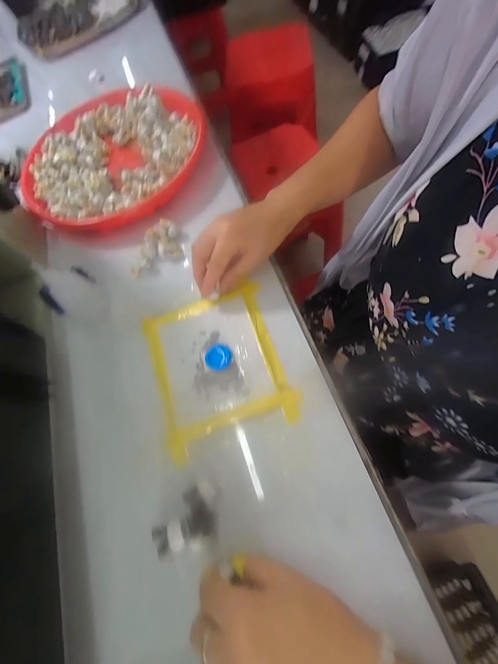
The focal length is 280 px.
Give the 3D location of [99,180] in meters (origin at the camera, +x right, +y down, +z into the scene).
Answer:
(-0.228, -0.231, 0.430)

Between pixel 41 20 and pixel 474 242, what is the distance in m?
1.003

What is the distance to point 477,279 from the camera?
202 millimetres

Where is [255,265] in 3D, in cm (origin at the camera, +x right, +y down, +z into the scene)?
(0.7, -7.4, 31.7)

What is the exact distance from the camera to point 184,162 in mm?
415

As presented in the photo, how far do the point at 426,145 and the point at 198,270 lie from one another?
0.762ft

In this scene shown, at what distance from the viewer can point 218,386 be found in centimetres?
29.7

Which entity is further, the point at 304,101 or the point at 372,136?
the point at 304,101

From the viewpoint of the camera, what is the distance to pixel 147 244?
1.217 ft

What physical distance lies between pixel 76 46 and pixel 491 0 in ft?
2.910

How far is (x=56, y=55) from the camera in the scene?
67.6 centimetres

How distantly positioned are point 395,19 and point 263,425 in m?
2.449

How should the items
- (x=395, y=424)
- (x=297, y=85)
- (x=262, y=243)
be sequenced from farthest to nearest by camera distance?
(x=297, y=85)
(x=395, y=424)
(x=262, y=243)

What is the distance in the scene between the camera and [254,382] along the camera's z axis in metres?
0.295

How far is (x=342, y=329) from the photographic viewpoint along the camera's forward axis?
0.395 m

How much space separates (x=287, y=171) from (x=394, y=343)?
0.655 metres

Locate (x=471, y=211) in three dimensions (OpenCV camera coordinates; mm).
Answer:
(152, -82, 193)

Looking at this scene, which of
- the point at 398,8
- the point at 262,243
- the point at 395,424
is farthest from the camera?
the point at 398,8

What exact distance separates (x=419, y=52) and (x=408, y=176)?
10.7 cm

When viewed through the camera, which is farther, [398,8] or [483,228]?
[398,8]

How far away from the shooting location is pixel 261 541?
0.228 metres

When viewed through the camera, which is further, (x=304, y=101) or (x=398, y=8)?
(x=398, y=8)

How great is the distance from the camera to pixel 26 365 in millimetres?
293
